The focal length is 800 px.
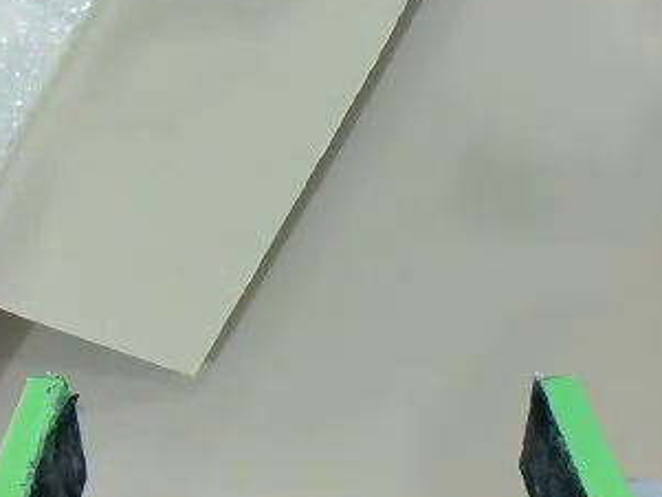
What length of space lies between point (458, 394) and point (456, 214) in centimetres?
9.0

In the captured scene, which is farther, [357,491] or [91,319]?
[357,491]

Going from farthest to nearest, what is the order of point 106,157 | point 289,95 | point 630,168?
point 630,168 > point 289,95 > point 106,157

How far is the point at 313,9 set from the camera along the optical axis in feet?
1.114

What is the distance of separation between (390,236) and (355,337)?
0.172 ft

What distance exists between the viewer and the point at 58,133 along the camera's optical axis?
29.5 centimetres

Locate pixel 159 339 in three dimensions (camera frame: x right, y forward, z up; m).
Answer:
(-0.078, 0.355, -0.042)

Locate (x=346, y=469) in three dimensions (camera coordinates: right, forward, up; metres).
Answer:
(0.007, 0.392, -0.112)

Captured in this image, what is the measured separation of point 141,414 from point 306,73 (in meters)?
0.188

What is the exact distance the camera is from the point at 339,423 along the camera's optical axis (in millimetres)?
391

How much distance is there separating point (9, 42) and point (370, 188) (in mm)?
200

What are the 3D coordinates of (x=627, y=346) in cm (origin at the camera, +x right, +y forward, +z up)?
(15.2, 38.8, -5.2)

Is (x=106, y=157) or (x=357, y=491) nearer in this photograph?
(x=106, y=157)

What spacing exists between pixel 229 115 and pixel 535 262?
0.167m

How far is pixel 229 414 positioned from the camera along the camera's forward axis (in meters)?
0.391

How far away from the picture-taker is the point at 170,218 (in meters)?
0.337

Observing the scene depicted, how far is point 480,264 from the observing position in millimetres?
388

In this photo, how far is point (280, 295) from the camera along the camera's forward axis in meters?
0.389

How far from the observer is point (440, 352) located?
38.9 centimetres

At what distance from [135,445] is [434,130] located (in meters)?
0.219

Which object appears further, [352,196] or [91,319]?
[352,196]

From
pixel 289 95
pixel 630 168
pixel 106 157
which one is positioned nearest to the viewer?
pixel 106 157

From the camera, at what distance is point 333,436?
0.391m
